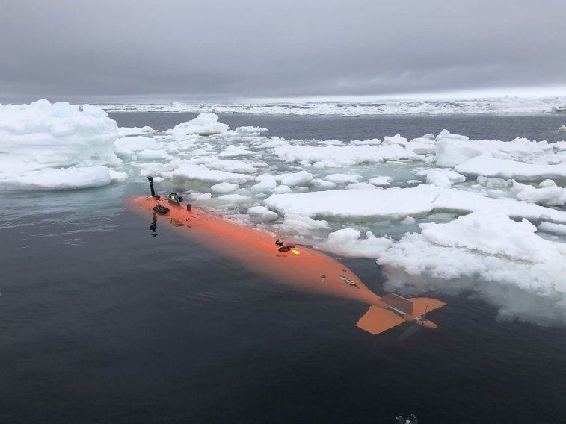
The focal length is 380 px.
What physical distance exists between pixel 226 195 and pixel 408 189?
24.1ft

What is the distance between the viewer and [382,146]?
28.7 m

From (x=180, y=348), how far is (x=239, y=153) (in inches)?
877

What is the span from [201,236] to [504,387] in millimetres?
8310

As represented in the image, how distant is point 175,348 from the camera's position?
21.0 feet

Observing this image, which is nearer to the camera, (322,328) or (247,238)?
(322,328)

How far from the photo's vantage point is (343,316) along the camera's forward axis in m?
7.33

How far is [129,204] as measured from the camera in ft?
48.9

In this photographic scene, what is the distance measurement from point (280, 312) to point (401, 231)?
19.0ft

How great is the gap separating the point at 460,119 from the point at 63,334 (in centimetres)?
7633

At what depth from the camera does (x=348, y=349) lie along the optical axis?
20.8 feet

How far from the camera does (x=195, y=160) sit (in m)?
24.9

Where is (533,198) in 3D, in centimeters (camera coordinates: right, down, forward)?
(960, -50, 1442)

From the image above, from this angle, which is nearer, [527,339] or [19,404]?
[19,404]

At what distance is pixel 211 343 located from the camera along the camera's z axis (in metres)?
6.51

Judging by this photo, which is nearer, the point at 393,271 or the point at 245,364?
the point at 245,364

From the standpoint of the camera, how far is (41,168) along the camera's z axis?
19.9m

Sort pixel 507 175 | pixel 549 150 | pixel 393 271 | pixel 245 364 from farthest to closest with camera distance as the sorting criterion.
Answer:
pixel 549 150 > pixel 507 175 > pixel 393 271 > pixel 245 364

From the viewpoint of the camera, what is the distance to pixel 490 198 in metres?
13.6

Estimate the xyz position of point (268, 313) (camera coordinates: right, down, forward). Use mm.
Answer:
(-281, 1996, 7394)

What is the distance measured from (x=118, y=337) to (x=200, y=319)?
1.47m

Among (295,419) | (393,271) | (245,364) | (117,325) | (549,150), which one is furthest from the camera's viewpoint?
(549,150)

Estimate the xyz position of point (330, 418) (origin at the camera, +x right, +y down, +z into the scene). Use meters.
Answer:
(0.64, 2.77, 5.03)
